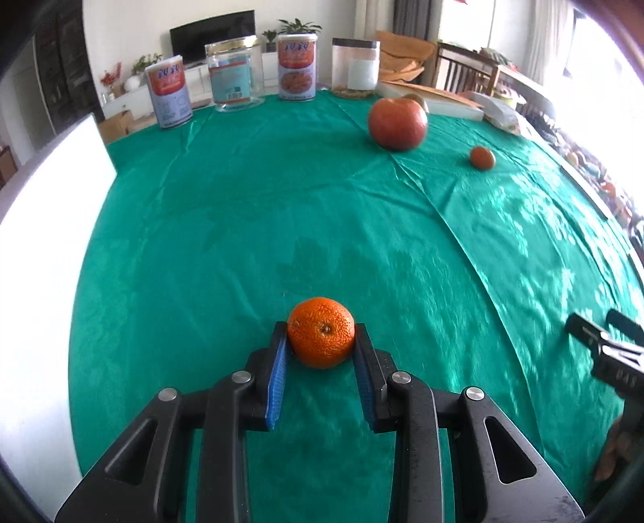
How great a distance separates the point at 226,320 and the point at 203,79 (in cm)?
273.2

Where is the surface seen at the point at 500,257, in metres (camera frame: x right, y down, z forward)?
(0.149, -0.008, 0.165)

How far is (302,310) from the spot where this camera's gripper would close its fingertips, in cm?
2.7

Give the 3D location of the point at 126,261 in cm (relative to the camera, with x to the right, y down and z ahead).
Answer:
(-15.4, -0.4, 15.6)

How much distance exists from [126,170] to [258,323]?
295 millimetres

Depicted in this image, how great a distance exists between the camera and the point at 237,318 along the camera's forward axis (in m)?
0.135

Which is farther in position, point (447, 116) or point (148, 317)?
point (447, 116)

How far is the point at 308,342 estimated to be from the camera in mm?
101

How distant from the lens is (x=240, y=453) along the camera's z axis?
4.6cm

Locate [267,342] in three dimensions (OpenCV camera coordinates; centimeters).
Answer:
(-2.7, 4.1, 12.7)

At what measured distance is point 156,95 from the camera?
0.838 ft

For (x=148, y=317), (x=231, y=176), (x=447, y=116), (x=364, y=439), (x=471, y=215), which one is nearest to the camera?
(x=364, y=439)

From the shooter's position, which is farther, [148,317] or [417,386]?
[148,317]

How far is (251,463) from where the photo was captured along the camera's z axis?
89 millimetres

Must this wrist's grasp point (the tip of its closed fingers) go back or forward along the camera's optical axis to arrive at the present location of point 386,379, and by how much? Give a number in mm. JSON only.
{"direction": "back", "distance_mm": 54}

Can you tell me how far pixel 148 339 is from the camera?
123 millimetres

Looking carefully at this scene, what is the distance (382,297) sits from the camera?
0.474ft

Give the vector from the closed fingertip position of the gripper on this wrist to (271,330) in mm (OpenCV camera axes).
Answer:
(-26, 0, 1)

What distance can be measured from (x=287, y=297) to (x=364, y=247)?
6.3 cm

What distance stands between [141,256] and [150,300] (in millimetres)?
46

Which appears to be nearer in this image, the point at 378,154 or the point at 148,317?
the point at 148,317

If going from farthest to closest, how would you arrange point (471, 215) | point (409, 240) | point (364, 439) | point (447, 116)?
1. point (447, 116)
2. point (471, 215)
3. point (409, 240)
4. point (364, 439)

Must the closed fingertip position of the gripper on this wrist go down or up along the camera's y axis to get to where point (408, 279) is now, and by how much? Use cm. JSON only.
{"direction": "up", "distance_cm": 2.7}

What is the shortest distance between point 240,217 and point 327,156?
0.374 ft

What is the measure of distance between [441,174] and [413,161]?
35mm

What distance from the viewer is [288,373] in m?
0.118

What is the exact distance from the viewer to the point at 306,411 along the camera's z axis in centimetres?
10.7
